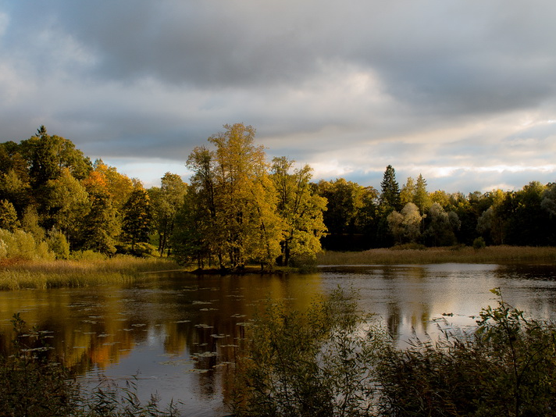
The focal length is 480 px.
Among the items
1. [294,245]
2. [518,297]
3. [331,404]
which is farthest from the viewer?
[294,245]

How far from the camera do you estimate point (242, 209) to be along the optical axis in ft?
129

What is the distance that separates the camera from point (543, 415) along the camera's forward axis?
492 cm

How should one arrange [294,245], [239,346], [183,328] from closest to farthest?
[239,346]
[183,328]
[294,245]

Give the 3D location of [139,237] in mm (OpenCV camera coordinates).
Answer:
(-17039, 3508, 59228)

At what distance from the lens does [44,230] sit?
4802cm

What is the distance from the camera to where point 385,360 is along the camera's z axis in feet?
25.1

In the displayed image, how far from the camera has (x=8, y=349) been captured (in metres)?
12.3

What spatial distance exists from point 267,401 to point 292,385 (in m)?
0.62

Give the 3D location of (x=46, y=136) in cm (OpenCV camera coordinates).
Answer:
(-2729, -850, 5663)

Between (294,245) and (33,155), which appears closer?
(294,245)

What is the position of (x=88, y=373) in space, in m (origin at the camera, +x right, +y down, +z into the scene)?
(-3.98, 3.47, 10.11)

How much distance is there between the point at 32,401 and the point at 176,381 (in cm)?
369

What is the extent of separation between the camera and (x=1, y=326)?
15.8 metres

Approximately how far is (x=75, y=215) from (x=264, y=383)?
4965 cm

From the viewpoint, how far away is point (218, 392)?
8.68 metres

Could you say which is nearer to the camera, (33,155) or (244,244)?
(244,244)

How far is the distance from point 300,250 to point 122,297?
72.4 ft

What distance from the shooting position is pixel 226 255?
4055cm

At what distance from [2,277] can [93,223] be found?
19.7 m

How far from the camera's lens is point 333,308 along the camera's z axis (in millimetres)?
9471

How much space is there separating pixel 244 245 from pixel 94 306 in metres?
19.8

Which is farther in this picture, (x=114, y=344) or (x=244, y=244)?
(x=244, y=244)
